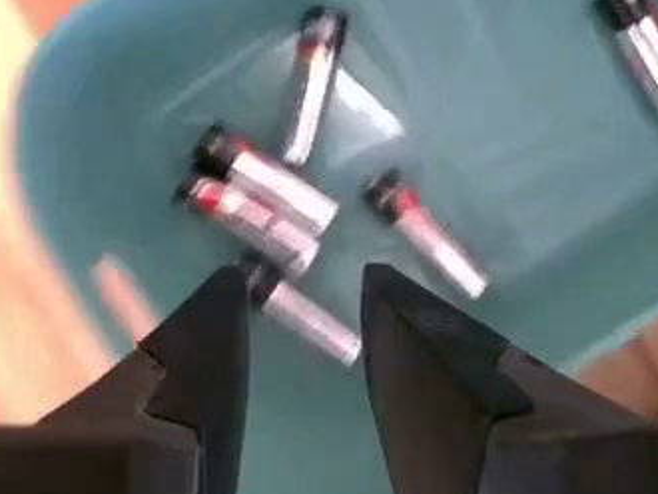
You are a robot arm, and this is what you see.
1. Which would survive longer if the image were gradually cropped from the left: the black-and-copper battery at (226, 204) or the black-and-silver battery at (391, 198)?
The black-and-silver battery.
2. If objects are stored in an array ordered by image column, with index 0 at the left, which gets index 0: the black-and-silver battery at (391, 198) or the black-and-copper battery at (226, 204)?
The black-and-copper battery.
